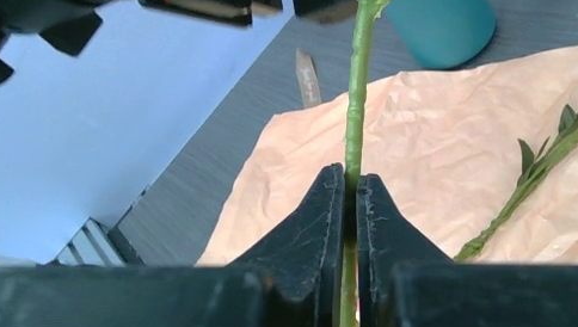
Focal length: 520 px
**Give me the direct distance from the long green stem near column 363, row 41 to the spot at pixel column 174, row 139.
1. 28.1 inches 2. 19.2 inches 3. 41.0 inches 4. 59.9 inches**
1

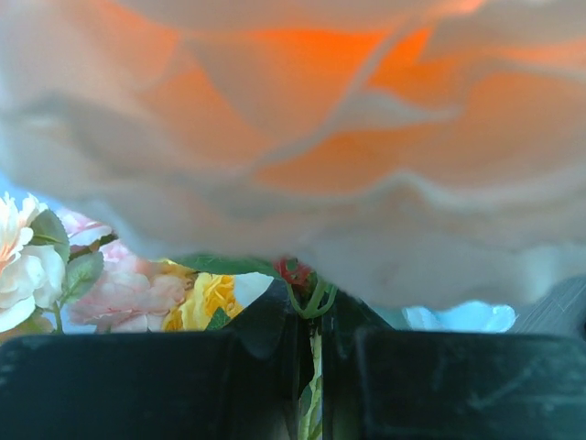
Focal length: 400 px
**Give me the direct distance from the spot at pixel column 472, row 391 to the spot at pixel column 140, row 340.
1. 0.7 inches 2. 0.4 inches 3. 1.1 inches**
3

